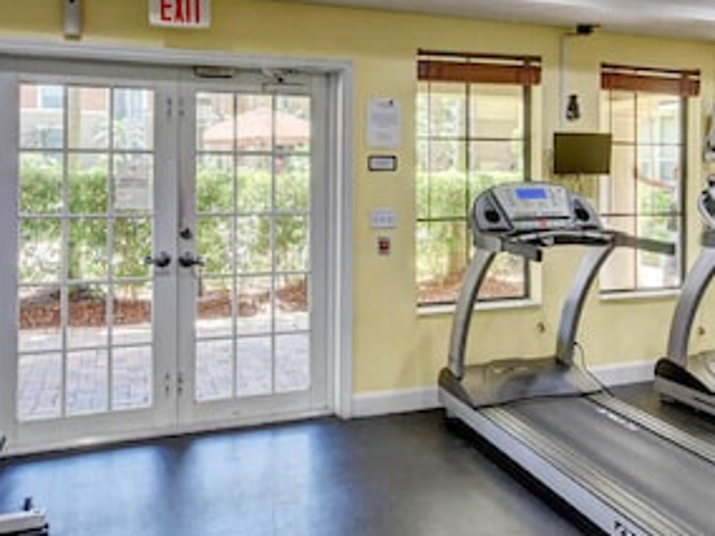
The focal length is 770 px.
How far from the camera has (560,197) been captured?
4.51 metres

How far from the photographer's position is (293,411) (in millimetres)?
4925

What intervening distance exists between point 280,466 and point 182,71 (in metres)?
2.23

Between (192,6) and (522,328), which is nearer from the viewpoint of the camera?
(192,6)

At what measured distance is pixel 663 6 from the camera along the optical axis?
177 inches

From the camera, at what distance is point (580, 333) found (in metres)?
5.37

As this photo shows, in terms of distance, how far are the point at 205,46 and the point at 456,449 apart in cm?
264

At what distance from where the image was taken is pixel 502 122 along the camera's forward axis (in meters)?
5.14

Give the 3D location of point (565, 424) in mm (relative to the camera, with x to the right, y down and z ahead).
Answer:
(1120, 818, 4194)

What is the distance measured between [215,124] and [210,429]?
176cm

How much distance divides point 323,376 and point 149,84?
2033 mm

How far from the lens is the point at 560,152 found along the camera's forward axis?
5045mm

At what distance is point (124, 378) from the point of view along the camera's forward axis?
4617mm

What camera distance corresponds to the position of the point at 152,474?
13.6 ft

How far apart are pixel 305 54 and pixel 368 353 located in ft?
6.13

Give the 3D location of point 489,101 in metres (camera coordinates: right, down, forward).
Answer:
(0.90, -1.13, 5.09)

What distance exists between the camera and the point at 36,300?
14.5ft

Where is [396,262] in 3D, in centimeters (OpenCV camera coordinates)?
(26, -5, 490)

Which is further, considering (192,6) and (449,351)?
(449,351)

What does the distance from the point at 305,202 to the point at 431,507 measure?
1.96m
